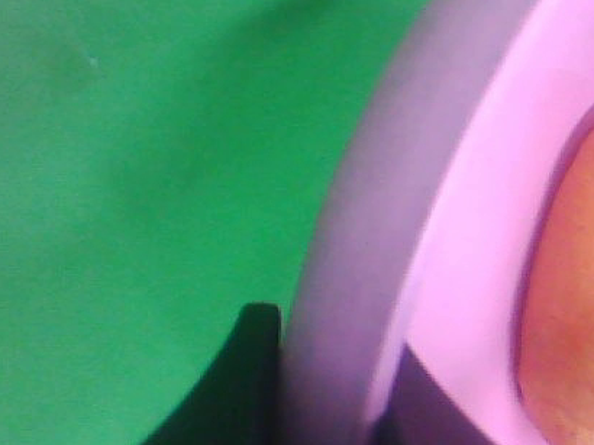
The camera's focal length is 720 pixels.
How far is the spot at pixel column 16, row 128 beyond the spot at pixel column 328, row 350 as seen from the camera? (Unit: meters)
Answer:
0.119
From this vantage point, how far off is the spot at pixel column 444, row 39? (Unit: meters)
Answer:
0.096
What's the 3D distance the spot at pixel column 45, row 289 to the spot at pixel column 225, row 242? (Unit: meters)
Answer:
0.065
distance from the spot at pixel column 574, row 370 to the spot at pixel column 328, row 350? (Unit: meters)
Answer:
0.099
